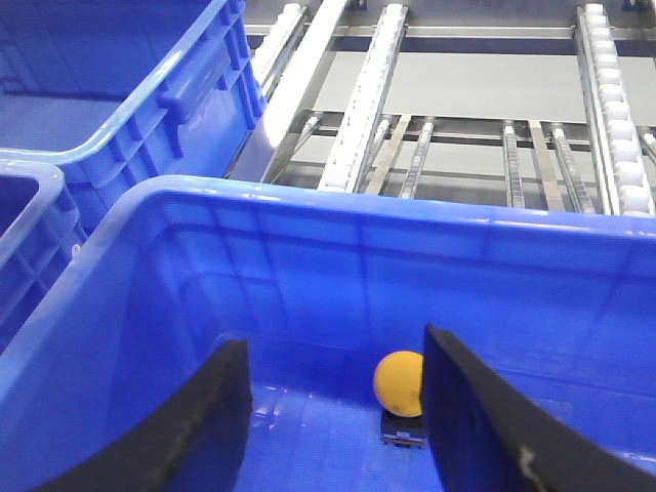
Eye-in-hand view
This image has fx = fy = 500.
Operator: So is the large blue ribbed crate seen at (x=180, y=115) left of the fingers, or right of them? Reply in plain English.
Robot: To center on the large blue ribbed crate seen at (x=180, y=115), the arm must translate left.
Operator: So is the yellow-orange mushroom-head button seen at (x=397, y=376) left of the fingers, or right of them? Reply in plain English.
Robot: To center on the yellow-orange mushroom-head button seen at (x=397, y=376), the arm must translate right.
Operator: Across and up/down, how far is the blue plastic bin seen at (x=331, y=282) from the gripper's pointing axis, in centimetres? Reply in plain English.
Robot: The sideways and vertical offset from the gripper's axis to the blue plastic bin seen at (x=331, y=282) is 0.2 cm to the right and 7.1 cm down.
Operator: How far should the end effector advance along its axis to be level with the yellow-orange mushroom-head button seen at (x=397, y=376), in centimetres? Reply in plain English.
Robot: Along where the gripper points, the separation between its tips and the yellow-orange mushroom-head button seen at (x=397, y=376) is 14.2 cm.
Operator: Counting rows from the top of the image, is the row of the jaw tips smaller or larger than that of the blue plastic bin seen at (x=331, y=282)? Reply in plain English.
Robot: The row number is larger for the jaw tips.
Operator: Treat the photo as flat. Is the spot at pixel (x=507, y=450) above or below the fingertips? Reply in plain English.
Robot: In the photo, the spot at pixel (x=507, y=450) is below the fingertips.
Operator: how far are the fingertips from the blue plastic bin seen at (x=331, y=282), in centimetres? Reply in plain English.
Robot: The distance separating the blue plastic bin seen at (x=331, y=282) from the fingertips is 20.6 cm.
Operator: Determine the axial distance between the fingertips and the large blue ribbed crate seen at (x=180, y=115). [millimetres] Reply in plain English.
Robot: Depth-wise, along the approach, the large blue ribbed crate seen at (x=180, y=115) lies in front of the fingers by 325 mm.
